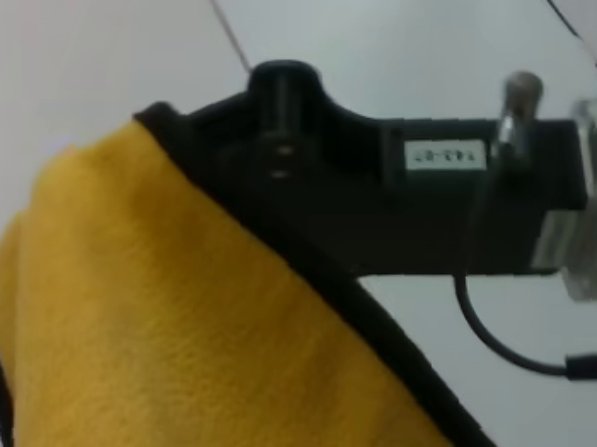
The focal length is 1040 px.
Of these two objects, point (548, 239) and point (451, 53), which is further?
point (451, 53)

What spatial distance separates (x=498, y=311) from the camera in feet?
2.25

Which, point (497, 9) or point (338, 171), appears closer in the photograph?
point (338, 171)

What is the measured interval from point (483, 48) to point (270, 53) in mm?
194

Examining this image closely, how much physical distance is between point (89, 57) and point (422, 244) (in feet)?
1.52

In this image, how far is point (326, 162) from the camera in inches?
11.07

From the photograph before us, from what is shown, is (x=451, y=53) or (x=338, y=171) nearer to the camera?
(x=338, y=171)

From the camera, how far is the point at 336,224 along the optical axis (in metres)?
0.29

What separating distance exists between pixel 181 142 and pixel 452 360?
0.42m

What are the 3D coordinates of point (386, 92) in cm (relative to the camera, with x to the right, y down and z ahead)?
(6.6, -9.8, 78.5)

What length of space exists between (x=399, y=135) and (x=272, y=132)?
1.59 inches

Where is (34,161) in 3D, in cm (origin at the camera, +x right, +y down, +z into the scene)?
(-15.9, -3.7, 64.1)

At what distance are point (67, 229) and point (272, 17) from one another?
0.57 metres

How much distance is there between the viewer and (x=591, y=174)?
0.29 m

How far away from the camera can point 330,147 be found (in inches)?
11.08

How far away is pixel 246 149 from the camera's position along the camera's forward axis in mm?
276

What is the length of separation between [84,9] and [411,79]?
0.807ft

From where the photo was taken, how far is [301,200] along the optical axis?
0.936ft

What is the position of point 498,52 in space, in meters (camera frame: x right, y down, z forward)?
(0.165, -0.141, 0.863)

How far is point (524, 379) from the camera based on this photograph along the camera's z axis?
0.65 m

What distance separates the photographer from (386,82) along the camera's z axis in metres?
0.79
